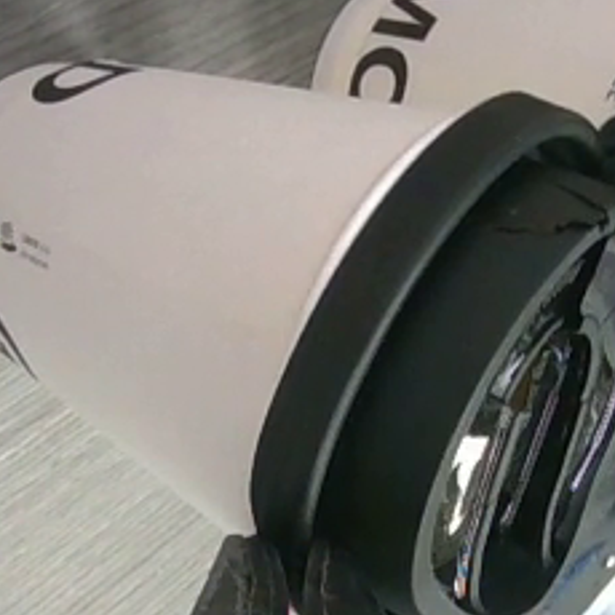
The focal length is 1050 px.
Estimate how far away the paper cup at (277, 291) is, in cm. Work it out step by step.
Actual span ≈ 6.4 cm
Edge pixels: (192, 502), (353, 103)
Span in the image = √((353 - 192)² + (502 - 103)²) = 430 px
Depth = focal length × actual span / span in the image = 1050 × 6.4 / 430 = 15.6 cm
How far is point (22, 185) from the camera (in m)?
0.179
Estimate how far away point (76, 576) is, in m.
0.280
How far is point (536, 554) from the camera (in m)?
0.172
